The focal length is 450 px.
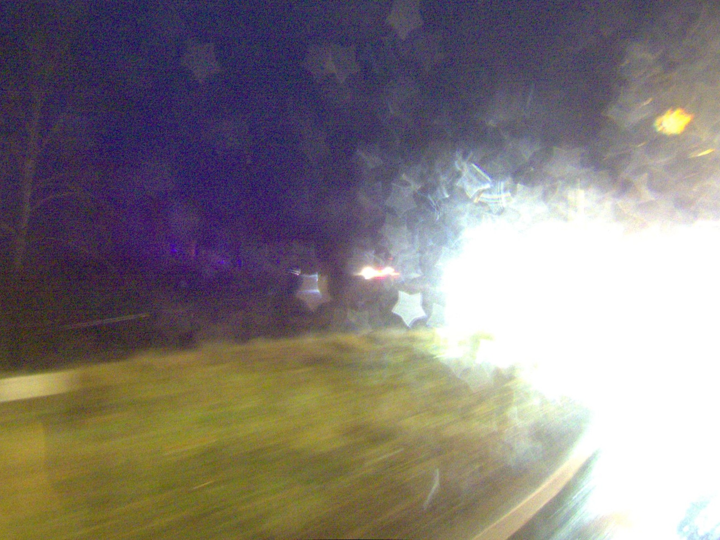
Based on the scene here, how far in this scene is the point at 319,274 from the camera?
192 ft

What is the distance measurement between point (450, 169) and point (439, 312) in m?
22.2

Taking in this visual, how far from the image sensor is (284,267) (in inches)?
3014

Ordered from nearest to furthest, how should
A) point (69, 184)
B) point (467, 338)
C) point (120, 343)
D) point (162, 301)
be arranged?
point (467, 338) → point (69, 184) → point (120, 343) → point (162, 301)

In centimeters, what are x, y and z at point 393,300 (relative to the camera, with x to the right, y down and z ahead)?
(231, 203, 3104)

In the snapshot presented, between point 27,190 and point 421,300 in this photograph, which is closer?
point 27,190

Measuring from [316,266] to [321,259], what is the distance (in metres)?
1.26

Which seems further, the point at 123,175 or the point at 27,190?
the point at 123,175

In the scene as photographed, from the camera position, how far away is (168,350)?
33.4m

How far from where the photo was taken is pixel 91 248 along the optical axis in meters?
20.7

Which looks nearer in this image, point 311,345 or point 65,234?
point 65,234

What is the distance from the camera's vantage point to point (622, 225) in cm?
6471

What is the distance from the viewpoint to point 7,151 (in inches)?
860

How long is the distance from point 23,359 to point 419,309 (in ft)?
63.2

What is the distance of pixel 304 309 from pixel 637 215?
54.8m

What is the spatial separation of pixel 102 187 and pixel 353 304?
1783 cm

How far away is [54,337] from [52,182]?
812 cm

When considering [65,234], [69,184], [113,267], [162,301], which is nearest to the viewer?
[65,234]

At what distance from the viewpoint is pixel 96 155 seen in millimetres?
20898

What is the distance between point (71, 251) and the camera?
2075 centimetres

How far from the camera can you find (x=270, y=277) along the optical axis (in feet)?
244

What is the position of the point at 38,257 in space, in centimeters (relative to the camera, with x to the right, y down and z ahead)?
(-1308, -51, 1812)

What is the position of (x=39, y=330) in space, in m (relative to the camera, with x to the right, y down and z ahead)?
(-12.49, 2.26, 17.39)
